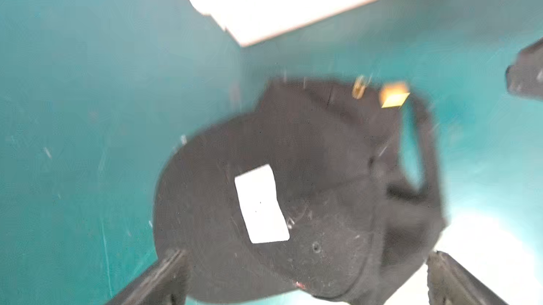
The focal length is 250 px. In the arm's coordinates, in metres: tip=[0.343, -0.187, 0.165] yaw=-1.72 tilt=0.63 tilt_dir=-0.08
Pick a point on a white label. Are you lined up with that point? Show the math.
White label: pixel (255, 185)
Going straight down, the gripper lands at: (312, 222)
Offset right in the image ≈ -0.045 m
Offset up in the image ≈ 0.023 m
Image right, in the arm's axes = (cos(yaw), sin(yaw)) = (cos(-1.72), sin(-1.72)) = (-0.149, -0.989)
Image up, in the arm's axes = (-sin(yaw), cos(yaw)) = (0.989, -0.149)
Move = offset right · image right + offset up · image up = -0.045 · (-0.149, -0.989) + 0.023 · (0.989, -0.149) = (0.029, 0.041) m
New position = tip + move = (0.343, -0.187) + (0.029, 0.041) = (0.372, -0.146) m
Length of the move = √(0.029² + 0.041²) = 0.050 m
Lined up (within 0.02 m)? 0.050 ≥ 0.02, so no
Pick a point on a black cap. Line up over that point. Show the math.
Black cap: pixel (365, 225)
Going straight down, the gripper lands at: (312, 222)
Offset right in the image ≈ 0.037 m
Offset up in the image ≈ -0.002 m
Image right, in the arm's axes = (cos(yaw), sin(yaw)) = (cos(-1.72), sin(-1.72)) = (-0.149, -0.989)
Image up, in the arm's axes = (-sin(yaw), cos(yaw)) = (0.989, -0.149)
Move = offset right · image right + offset up · image up = 0.037 · (-0.149, -0.989) + (-0.002) · (0.989, -0.149) = (-0.007, -0.036) m
New position = tip + move = (0.343, -0.187) + (-0.007, -0.036) = (0.336, -0.223) m
Length of the move = √((-0.007)² + (-0.036)²) = 0.037 m
Lined up already (within 0.02 m)? 0.037 ≥ 0.02, so no
